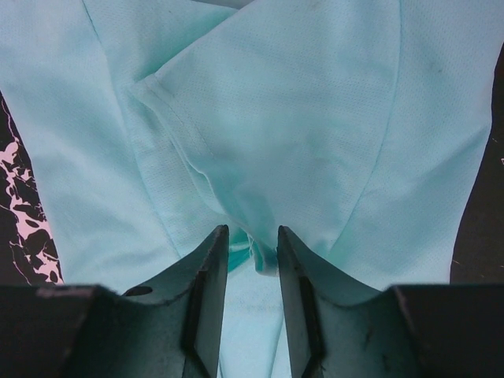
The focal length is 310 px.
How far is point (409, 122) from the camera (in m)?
0.157
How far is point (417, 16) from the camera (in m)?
0.137
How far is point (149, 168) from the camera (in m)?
0.184
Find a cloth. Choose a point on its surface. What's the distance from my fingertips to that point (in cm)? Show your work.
Where the fingertips would meet: pixel (251, 232), depth ≈ 14.9 cm
Cloth: pixel (174, 118), depth ≈ 17.0 cm
Ahead = object depth − fingertip depth = 17.0 − 14.9 = 2.1 cm
Right of the fingertips ≈ -4.3 cm
Down from the fingertips ≈ -6.0 cm
Total distance = √(ahead² + right² + down²) = √(2.1² + (-4.3)² + (-6.0)²) = 7.7 cm
